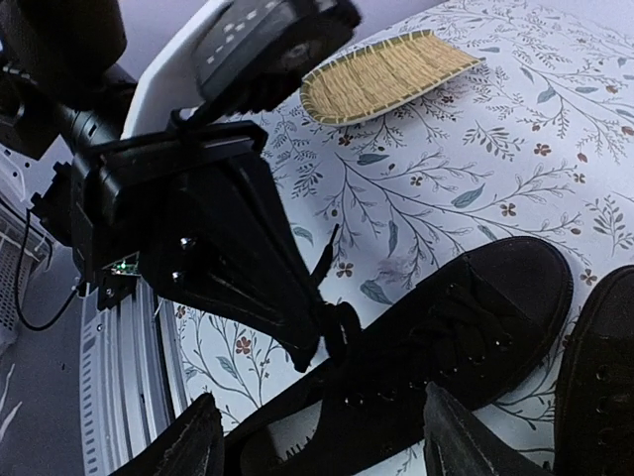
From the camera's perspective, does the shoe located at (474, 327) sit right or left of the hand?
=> right
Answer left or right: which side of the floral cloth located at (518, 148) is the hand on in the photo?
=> left
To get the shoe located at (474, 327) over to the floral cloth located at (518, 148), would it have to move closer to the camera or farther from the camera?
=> farther
